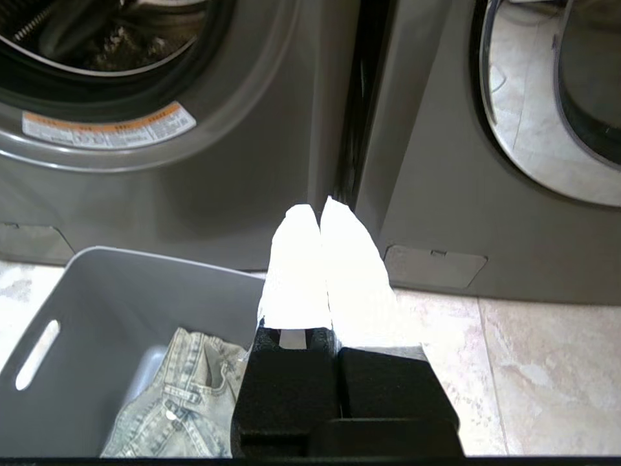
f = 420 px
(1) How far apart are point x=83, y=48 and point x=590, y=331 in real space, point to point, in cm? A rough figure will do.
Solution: ~109 cm.
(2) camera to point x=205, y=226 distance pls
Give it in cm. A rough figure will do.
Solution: ~69 cm.
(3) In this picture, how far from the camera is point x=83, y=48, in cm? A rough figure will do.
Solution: ~77 cm.
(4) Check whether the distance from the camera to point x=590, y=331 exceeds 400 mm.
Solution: Yes.
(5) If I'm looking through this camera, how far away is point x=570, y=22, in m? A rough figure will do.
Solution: ~0.39 m.
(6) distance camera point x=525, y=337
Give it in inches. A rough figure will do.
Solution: ~30 in.
